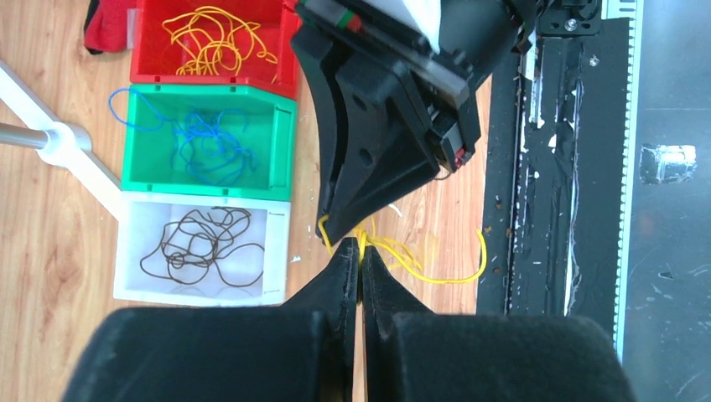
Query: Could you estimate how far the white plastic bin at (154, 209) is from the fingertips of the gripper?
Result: Around 378 millimetres to the white plastic bin.
